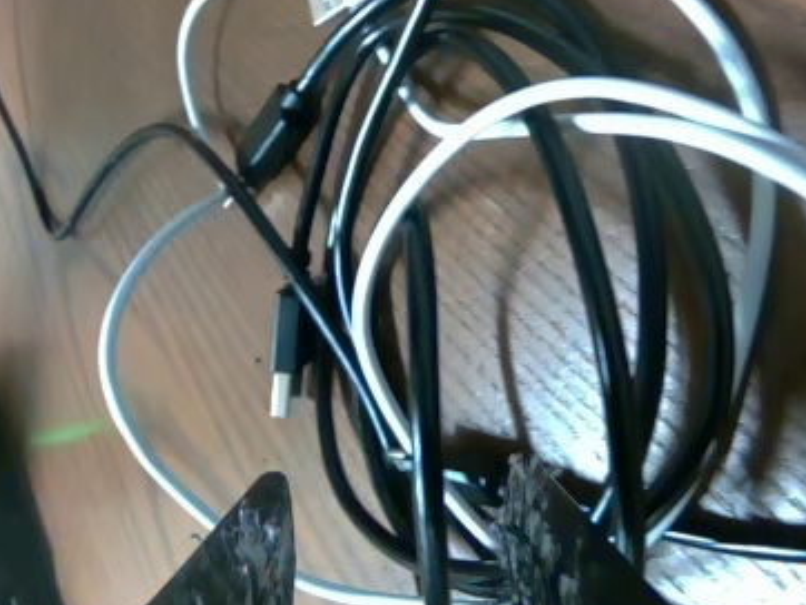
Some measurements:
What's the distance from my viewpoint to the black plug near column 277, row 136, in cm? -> 19 cm.
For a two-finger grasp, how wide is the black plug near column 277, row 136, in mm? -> 15 mm.
